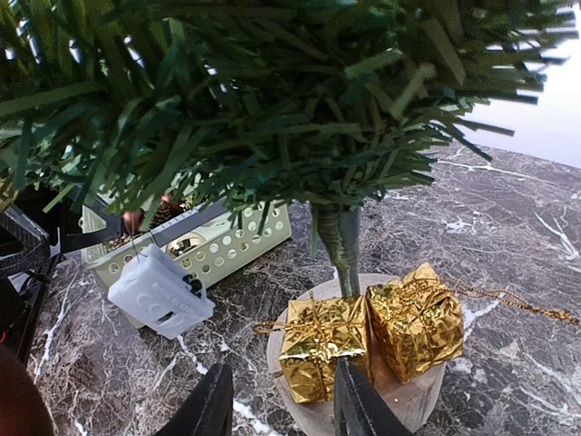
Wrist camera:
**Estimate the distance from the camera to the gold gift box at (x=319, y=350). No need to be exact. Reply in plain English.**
The depth is 10 cm.

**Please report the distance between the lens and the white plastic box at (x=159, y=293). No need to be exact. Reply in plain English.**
Roughly 8 cm.

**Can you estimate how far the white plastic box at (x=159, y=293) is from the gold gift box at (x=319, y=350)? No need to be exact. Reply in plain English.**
Around 6 cm, point to point.

